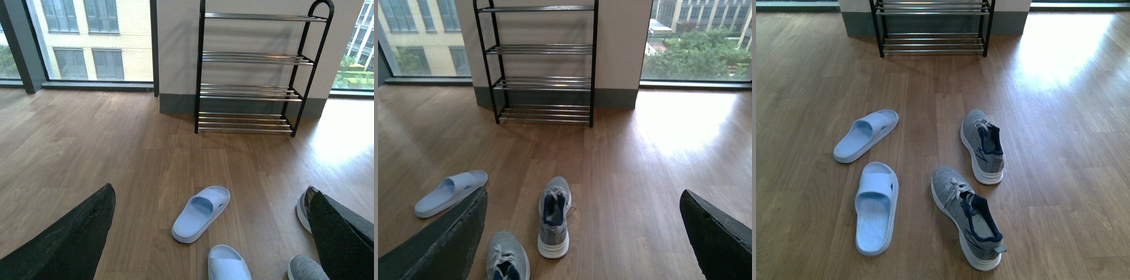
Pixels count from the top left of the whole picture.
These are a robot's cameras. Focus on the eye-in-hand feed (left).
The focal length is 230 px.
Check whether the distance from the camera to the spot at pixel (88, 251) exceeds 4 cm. Yes.
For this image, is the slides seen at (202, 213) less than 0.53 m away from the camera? No.
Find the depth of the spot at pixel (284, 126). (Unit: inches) Roughly 48.0 in.
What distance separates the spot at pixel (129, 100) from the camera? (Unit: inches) Roughly 60.2 in.
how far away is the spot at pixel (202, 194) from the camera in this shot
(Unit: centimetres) Roughly 72.2 cm.
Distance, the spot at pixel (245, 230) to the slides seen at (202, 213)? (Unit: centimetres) Roughly 13.5 cm.
